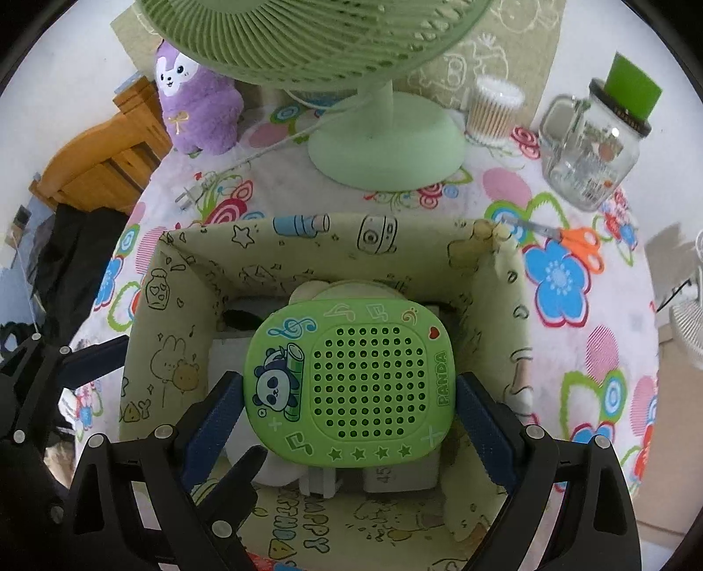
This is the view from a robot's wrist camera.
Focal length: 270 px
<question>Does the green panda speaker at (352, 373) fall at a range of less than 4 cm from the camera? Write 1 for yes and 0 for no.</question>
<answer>0</answer>
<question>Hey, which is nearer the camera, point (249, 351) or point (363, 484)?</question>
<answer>In the comparison between point (249, 351) and point (363, 484), the closer to the camera is point (249, 351).</answer>
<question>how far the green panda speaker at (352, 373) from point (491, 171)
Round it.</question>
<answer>The green panda speaker at (352, 373) and point (491, 171) are 25 cm apart.</answer>
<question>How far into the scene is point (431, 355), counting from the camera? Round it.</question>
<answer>The photo places point (431, 355) at a depth of 11 cm.</answer>
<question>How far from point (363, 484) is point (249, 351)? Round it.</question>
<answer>The real-world distance between point (249, 351) and point (363, 484) is approximately 10 cm.</answer>
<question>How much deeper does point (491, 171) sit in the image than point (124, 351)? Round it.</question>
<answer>Taking point (124, 351) as the reference, point (491, 171) is farther away by 12 cm.</answer>
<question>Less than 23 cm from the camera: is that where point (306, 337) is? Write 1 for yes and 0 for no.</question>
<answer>1</answer>
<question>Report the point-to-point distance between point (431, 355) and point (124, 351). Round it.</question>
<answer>As the crow flies, point (431, 355) to point (124, 351) is 17 cm.</answer>
